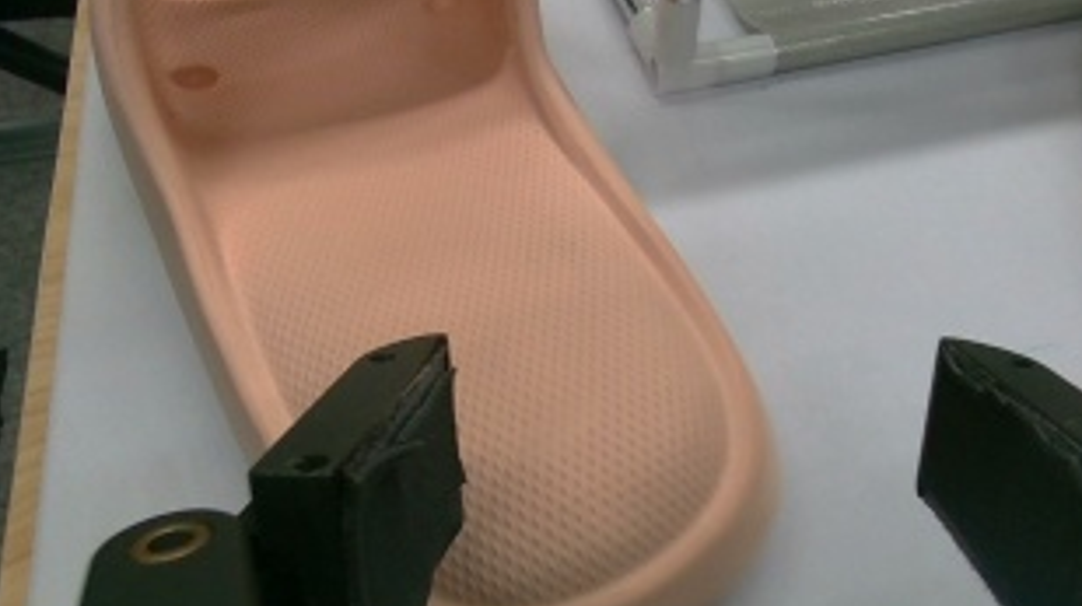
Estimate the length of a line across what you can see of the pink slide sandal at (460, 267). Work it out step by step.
Physical span ≈ 8.5 cm
Edge pixels: (225, 398), (620, 179)
Apparent span = sqrt((620 - 225)^2 + (398 - 179)^2) = 452 px
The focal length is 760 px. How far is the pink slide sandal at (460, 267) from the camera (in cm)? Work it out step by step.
Depth = focal length * physical span / apparent span = 760 * 8.5 / 452 = 14.3 cm
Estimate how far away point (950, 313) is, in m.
0.179
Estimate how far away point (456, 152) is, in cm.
16.4
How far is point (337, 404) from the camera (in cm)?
8.3
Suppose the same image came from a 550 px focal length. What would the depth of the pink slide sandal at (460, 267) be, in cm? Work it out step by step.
Depth = focal length * physical span / apparent span = 550 * 8.5 / 452 = 10.3 cm
